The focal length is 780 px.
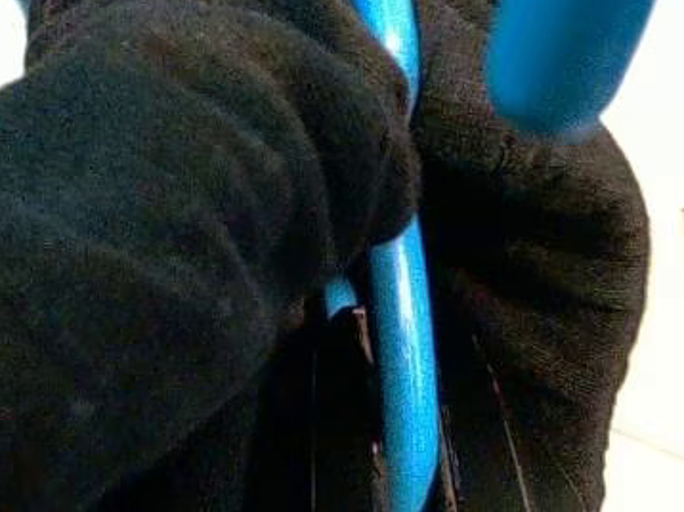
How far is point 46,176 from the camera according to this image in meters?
0.060

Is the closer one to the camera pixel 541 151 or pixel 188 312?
pixel 188 312

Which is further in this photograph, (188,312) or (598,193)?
(598,193)

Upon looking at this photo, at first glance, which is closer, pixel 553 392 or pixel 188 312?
pixel 188 312

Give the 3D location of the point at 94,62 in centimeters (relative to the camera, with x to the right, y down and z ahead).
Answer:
(-2.1, -1.6, 6.4)

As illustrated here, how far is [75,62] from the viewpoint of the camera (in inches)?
2.55

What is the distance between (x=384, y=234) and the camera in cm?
7.7

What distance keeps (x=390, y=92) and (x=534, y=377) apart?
0.041m

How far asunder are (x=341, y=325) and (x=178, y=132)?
1.20 inches

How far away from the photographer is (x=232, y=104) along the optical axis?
64 mm

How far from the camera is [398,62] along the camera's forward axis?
78mm

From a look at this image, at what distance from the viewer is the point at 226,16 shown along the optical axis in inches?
2.80

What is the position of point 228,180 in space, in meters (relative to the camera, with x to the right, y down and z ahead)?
(-0.009, -0.006, 0.062)

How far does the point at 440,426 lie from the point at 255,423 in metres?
0.018

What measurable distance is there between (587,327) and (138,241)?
0.186 feet

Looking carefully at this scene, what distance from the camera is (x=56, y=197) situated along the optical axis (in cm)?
5.8

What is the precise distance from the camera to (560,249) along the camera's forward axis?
0.293 feet

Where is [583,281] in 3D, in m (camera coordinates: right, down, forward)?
(0.028, 0.003, 0.090)

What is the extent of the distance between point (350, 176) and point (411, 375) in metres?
0.020

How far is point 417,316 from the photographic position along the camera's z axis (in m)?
0.076
